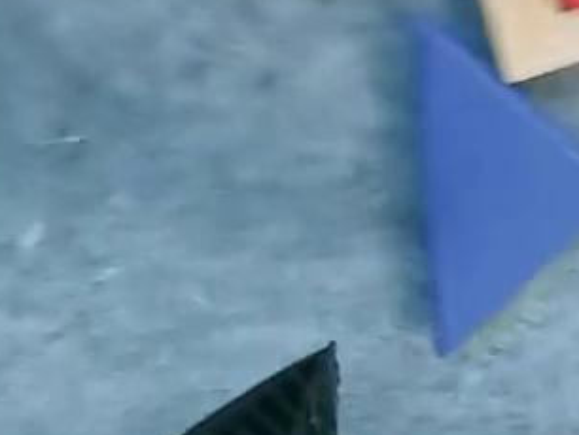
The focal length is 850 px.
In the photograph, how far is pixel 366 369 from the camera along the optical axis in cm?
17.5

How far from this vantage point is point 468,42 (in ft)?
0.461

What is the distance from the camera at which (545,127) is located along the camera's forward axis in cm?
13.9

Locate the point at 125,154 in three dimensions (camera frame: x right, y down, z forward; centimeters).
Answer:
(-2.9, -1.1, 15.5)

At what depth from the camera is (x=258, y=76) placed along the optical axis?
14.6 centimetres

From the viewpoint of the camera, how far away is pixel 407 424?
182 millimetres

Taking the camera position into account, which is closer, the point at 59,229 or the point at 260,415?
the point at 260,415

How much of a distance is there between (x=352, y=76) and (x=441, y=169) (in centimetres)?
2.2

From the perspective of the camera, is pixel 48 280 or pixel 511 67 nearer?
pixel 511 67

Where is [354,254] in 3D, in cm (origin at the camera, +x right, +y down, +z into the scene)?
(1.2, 0.7, 16.2)

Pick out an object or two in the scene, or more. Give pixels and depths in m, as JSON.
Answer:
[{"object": "blue triangle", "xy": [491, 184], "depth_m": 0.145}]

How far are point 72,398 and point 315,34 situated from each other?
9.4 centimetres

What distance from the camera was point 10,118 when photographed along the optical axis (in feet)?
0.502

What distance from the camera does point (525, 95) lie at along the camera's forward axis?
142 mm

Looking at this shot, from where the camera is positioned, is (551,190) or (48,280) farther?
(48,280)

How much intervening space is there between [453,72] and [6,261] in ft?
0.299

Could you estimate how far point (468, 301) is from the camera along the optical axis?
157 millimetres

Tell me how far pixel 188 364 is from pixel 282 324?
22 mm
